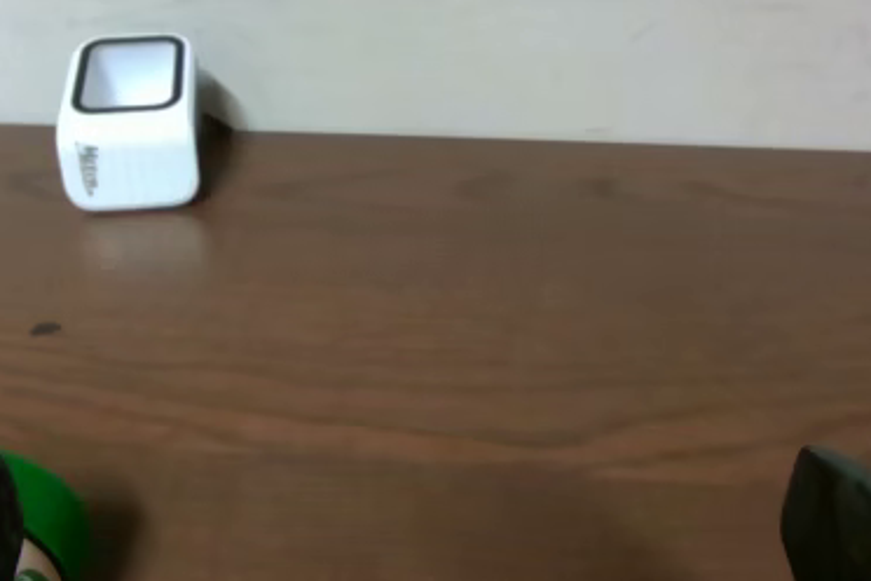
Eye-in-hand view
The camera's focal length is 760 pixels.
Question: Could you estimate how far the green-lidded jar seen at x=57, y=528 is from the fingertips of the gripper?
Answer: My estimate: 19.4 centimeters.

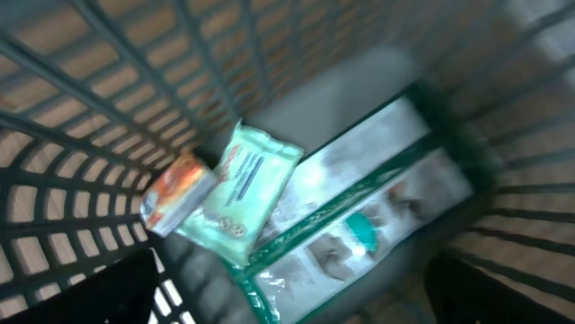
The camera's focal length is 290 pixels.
Question: Could you estimate how far the packet seen at x=186, y=183 is from the fingertips of the gripper?
Answer: My estimate: 19.8 centimeters.

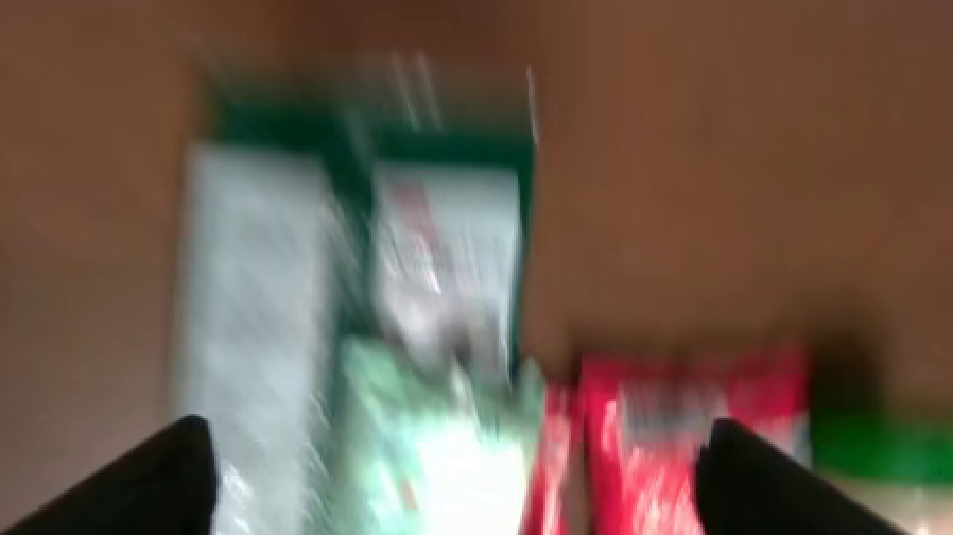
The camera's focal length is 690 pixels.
Question: Could you estimate how far the pale green wipes packet seen at x=434, y=457 is from the fingertips of the gripper?
Answer: My estimate: 16.2 centimeters.

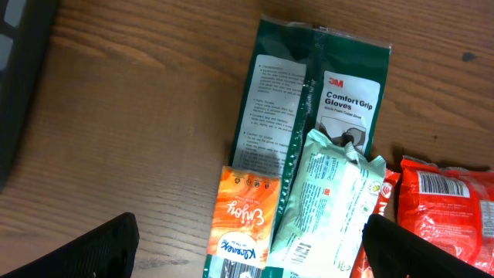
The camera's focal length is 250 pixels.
Question: Could you estimate how far the pale green wipes packet seen at x=338, y=181 is from the fingertips of the gripper?
Answer: My estimate: 14.3 centimeters.

